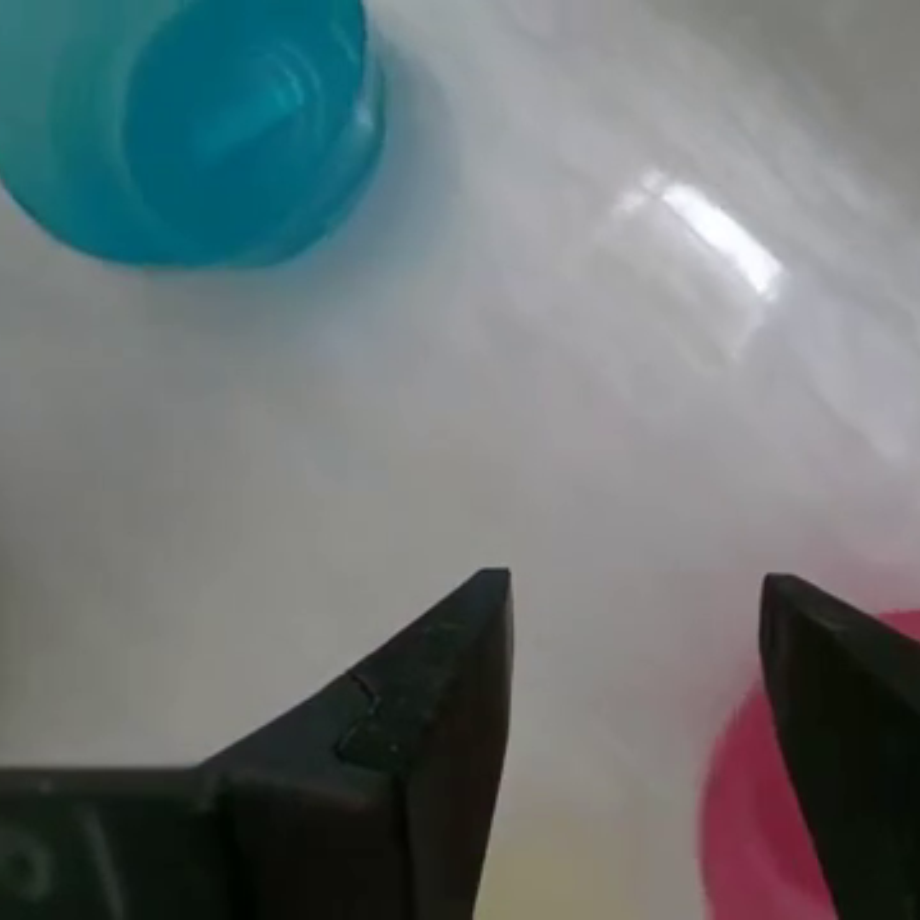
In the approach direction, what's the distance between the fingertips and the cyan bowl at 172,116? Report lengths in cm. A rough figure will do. The axial distance from the jaws to the cyan bowl at 172,116 is 19 cm.
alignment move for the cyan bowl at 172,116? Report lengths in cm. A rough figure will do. The sideways and vertical offset from the gripper's axis to the cyan bowl at 172,116 is 14 cm to the left and 7 cm up.
